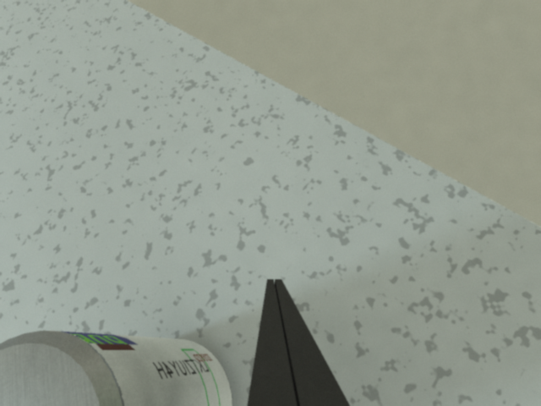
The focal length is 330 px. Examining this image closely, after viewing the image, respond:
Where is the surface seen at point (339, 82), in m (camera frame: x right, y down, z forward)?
(0.244, -0.427, 1.160)

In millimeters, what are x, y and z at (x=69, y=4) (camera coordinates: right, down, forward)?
(-238, -235, 389)

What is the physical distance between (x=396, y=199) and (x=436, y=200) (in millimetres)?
25

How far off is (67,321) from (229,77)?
0.751 feet

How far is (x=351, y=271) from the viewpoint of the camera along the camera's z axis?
0.666 ft

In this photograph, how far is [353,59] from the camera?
1190 mm

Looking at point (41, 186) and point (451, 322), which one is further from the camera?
point (41, 186)

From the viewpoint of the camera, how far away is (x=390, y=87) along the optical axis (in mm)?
1110

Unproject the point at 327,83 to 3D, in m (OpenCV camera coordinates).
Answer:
(0.204, -0.427, 1.169)

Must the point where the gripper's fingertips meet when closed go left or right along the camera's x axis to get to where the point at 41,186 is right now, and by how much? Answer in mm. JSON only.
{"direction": "left", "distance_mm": 198}

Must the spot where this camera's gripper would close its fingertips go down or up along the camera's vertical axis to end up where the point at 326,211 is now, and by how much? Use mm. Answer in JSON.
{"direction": "up", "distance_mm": 39}

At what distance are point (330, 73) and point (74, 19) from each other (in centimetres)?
96.0

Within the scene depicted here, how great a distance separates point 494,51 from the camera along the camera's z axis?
3.574 feet

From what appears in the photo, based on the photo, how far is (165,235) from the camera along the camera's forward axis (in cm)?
23.8

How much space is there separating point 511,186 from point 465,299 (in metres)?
0.910

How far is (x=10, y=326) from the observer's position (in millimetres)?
233

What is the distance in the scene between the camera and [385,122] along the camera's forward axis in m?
1.059

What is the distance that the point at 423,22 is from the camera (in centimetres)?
119.8

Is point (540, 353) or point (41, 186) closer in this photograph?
point (540, 353)

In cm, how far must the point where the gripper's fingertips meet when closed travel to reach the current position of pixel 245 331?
5.2

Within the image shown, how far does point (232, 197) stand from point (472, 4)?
1410 mm

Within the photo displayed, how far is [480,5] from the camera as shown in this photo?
117.9 centimetres

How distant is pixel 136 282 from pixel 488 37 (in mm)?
1368

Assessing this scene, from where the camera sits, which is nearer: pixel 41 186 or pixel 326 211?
pixel 326 211

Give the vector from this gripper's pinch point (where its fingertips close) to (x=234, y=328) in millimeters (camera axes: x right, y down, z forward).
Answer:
(-24, 34, 37)
